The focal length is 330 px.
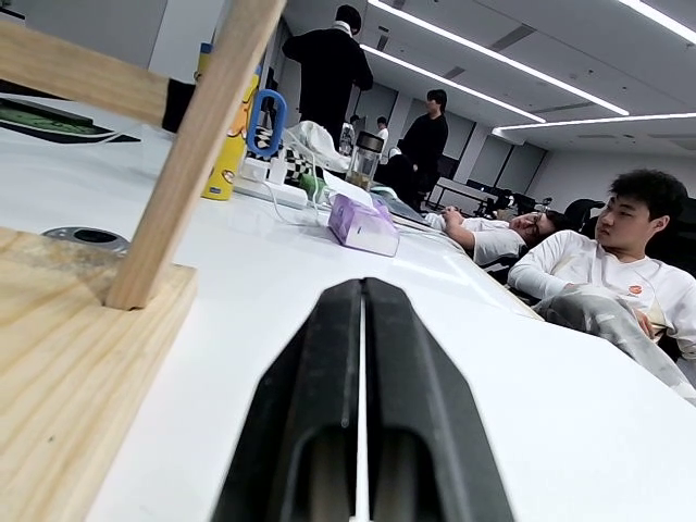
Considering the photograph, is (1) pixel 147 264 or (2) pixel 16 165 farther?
(2) pixel 16 165

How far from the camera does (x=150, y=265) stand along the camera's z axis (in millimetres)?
171

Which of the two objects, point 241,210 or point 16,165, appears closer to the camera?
point 16,165

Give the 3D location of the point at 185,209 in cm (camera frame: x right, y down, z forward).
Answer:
(-8.7, -3.4, 17.0)

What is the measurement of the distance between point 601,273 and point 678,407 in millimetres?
829

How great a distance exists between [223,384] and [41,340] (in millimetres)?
79

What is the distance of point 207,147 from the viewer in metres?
0.17

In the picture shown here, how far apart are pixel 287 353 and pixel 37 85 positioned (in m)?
0.19

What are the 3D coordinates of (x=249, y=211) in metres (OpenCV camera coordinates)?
(-0.171, -0.104, 0.536)

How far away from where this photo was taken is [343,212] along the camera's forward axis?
1.785 ft

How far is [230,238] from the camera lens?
1.286 feet

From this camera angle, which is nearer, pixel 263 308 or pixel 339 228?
pixel 263 308

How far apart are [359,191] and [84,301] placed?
0.47m

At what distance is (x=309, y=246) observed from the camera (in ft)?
1.54

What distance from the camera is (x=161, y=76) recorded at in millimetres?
163

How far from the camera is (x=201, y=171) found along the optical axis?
0.17 meters

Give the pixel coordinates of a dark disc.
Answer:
(92,236)

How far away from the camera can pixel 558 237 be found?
3.856 feet
